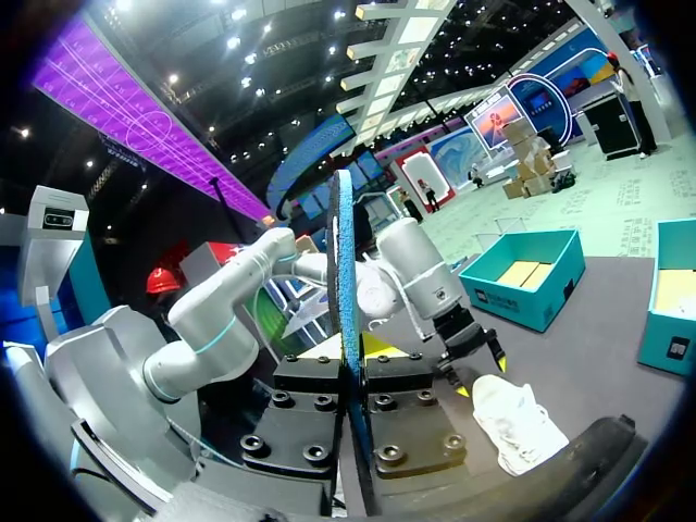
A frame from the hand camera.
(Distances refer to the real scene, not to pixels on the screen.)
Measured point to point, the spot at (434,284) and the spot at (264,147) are 8.61 metres apart.
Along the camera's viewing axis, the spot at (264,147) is 7.35 metres out.
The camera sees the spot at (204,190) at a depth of 7.23 metres.
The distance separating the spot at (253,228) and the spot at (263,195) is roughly 1.47 metres.
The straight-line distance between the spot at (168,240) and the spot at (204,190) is 2.48 metres.
